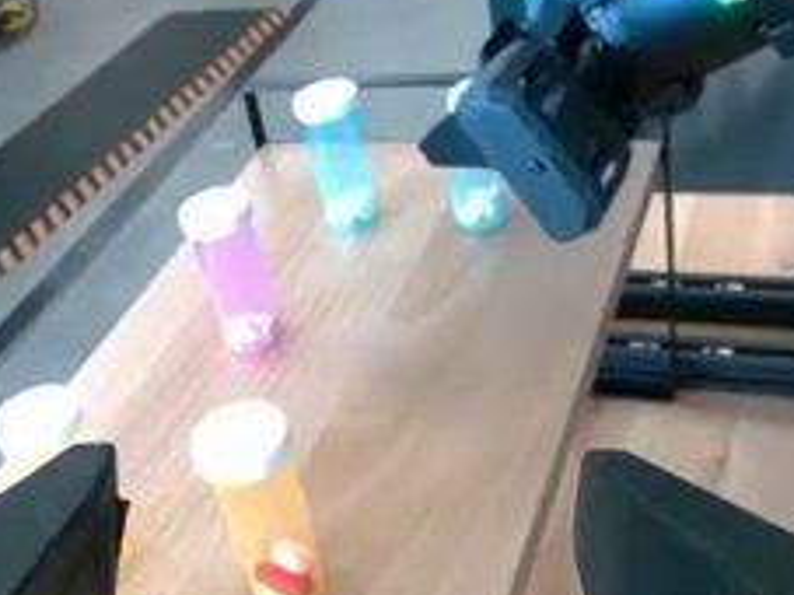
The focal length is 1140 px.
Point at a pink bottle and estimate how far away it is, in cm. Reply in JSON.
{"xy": [215, 211], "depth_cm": 41.3}
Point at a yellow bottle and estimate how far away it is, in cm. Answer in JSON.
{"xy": [239, 442], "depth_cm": 30.3}
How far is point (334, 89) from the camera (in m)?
0.474
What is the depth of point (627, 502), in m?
0.095
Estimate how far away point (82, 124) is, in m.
3.258
